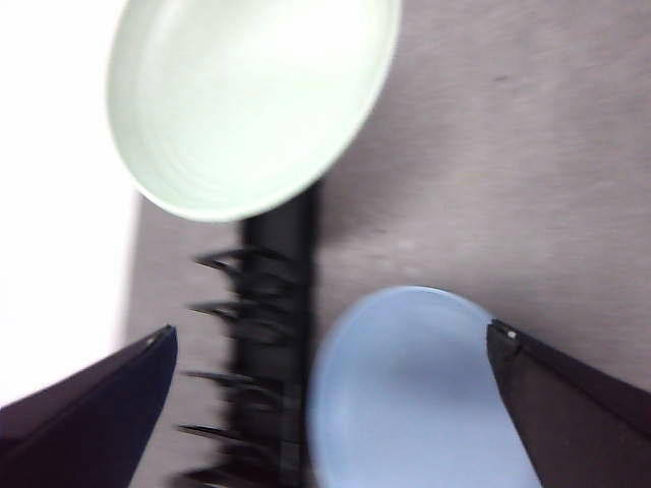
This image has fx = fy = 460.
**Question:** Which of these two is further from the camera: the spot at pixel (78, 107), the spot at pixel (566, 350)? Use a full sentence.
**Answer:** For the spot at pixel (78, 107) versus the spot at pixel (566, 350), the deeper object is the spot at pixel (78, 107).

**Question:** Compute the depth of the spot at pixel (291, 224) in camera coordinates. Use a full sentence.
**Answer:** From the look of it, the spot at pixel (291, 224) is 48.0 centimeters from the camera.

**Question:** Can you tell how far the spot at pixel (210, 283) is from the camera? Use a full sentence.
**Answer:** The scene depth at the spot at pixel (210, 283) is 59.5 centimeters.

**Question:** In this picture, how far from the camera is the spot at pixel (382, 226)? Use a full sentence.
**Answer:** The distance between the lens and the spot at pixel (382, 226) is 42.3 centimeters.

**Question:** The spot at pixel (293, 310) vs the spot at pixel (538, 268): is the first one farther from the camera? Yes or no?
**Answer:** Yes.

